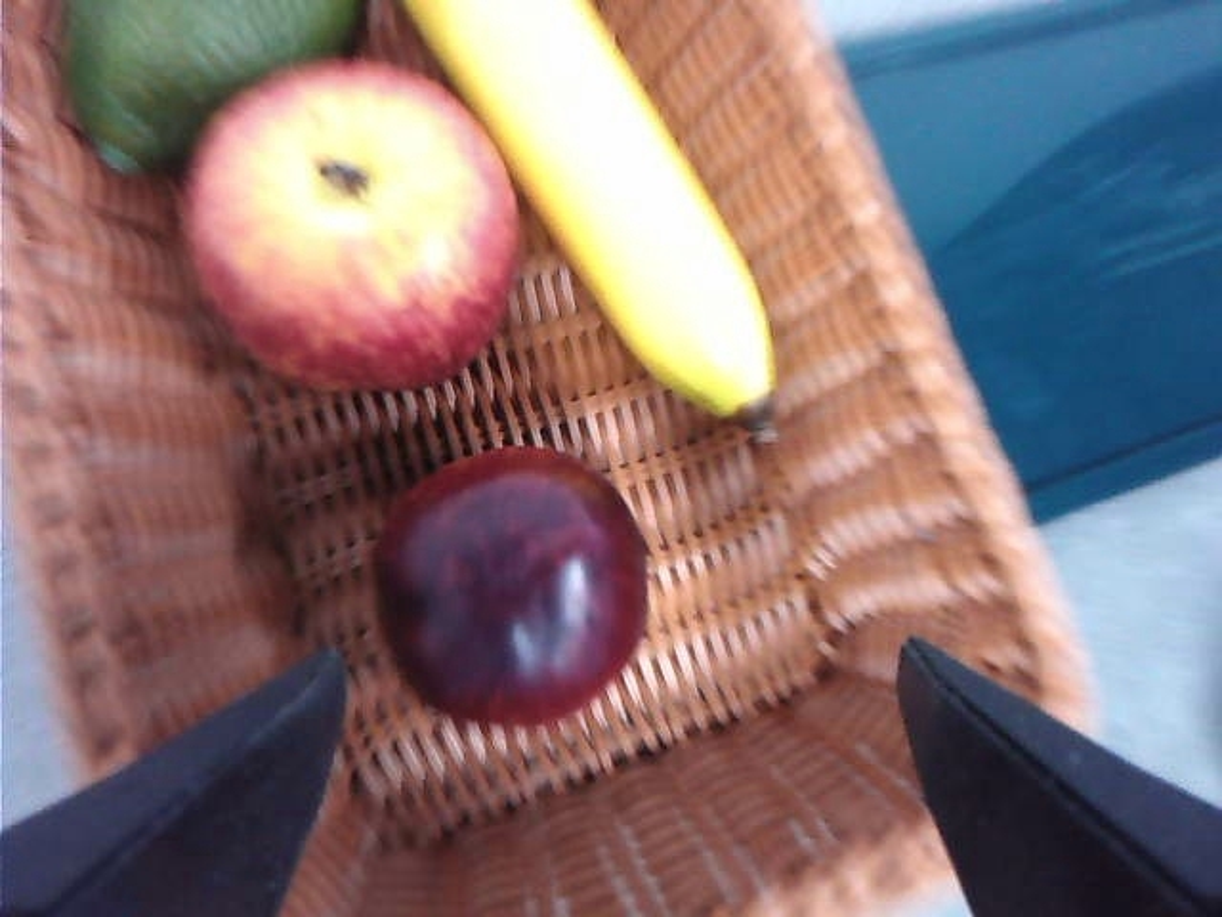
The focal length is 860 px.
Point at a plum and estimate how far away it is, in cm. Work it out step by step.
Position in the image: (510, 583)
Edges: (388, 641), (640, 533)
Size in pixels = √((640 - 388)² + (641 - 533)²) = 274 px
Real size ≈ 5.7 cm
Depth = focal length × real size / size in pixels = 860 × 5.7 / 274 = 17.9 cm
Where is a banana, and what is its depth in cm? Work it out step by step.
Position in the image: (602, 201)
Edges: (555, 238), (682, 156)
Size in pixels = √((682 - 555)² + (238 - 156)²) = 151 px
Real size ≈ 3.7 cm
Depth = focal length × real size / size in pixels = 860 × 3.7 / 151 = 21.1 cm
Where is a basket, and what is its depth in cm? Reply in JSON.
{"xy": [842, 518], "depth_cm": 22.3}
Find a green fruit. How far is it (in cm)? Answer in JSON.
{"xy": [182, 60], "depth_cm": 18.8}
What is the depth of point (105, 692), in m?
0.16
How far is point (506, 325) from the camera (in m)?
0.24
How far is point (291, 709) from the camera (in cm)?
10.4
